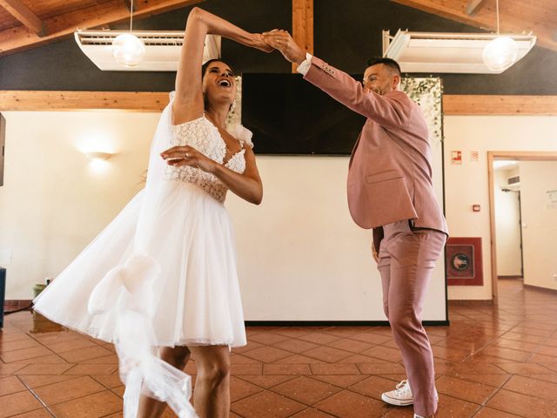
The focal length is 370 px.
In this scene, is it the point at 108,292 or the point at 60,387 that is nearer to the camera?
the point at 108,292

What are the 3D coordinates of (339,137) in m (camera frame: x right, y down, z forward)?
(0.71, -0.83, 4.28)

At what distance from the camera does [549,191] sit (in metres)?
6.54

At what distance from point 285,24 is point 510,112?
12.1 feet

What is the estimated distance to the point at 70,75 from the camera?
5668 mm

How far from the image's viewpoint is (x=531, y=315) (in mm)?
4547

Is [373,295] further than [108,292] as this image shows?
Yes

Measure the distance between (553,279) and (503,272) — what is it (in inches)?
127

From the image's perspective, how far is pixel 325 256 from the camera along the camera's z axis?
13.7 feet

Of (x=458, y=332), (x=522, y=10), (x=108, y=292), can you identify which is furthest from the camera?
(x=522, y=10)

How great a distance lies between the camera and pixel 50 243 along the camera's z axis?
537 cm

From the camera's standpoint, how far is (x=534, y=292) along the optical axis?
6.59 metres

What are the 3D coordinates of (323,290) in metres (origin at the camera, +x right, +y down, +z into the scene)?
(0.50, 0.91, 4.14)

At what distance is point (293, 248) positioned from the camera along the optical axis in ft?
13.8

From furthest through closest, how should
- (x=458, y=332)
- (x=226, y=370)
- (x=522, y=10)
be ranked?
(x=522, y=10) → (x=458, y=332) → (x=226, y=370)

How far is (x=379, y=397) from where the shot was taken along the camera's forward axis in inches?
84.3

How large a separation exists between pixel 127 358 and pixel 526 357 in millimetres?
3091

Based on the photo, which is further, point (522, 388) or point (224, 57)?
point (224, 57)

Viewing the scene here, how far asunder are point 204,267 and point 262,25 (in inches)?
216

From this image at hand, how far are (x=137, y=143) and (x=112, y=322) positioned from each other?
16.2 ft

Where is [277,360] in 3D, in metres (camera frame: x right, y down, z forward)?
(-0.01, 1.16, 2.84)

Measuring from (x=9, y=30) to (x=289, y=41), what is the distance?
19.8ft

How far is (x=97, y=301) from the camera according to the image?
0.92 metres
